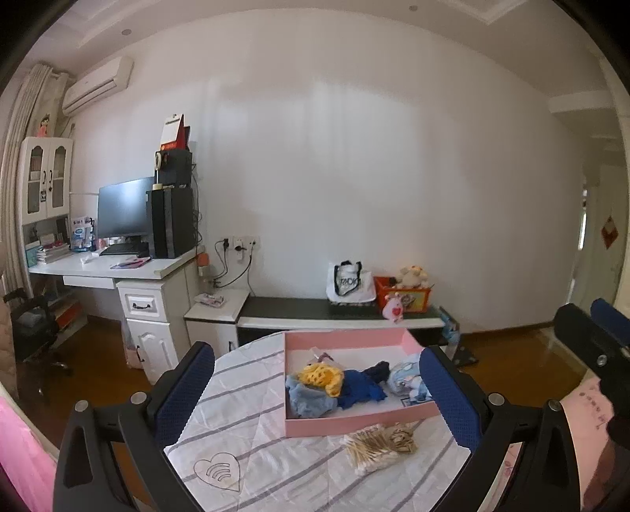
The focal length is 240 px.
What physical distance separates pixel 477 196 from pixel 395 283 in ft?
3.000

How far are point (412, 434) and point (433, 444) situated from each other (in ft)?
0.136

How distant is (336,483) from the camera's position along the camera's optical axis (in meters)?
0.232

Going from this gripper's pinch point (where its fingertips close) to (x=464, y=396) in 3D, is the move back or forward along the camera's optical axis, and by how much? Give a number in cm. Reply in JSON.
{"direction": "back", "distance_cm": 6.4}

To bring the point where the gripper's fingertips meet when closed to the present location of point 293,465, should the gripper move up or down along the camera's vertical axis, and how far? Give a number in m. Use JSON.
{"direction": "down", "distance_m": 0.221}

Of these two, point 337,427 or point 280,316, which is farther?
point 280,316

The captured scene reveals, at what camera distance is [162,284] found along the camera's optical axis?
3.108 feet

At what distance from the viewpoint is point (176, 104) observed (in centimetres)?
110.7

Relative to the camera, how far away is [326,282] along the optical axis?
1532 millimetres

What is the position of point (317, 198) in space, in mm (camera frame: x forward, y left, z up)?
(1375, -4, 449)

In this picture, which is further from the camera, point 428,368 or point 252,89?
point 252,89

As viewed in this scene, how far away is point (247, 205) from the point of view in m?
1.359

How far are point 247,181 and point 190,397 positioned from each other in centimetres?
141.7

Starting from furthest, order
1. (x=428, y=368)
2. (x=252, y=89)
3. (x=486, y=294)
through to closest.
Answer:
(x=486, y=294)
(x=252, y=89)
(x=428, y=368)

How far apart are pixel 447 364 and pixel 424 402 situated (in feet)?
1.123

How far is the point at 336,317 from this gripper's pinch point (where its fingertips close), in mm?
1234

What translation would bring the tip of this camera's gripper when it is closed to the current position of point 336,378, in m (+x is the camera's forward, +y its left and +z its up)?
(0.246, -0.034, -0.133)

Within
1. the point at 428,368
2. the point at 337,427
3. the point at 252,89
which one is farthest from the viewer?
the point at 252,89

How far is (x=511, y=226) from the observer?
1.497 meters

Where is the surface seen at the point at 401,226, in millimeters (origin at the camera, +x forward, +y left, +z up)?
(1458, -533, 313)

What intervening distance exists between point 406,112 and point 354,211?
767 mm

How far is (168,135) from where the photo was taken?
0.981 meters

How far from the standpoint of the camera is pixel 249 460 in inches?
10.11

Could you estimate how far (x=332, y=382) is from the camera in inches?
14.82

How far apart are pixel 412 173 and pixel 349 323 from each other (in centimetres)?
99.8

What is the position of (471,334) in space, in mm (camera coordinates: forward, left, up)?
(1787, -1358, -508)
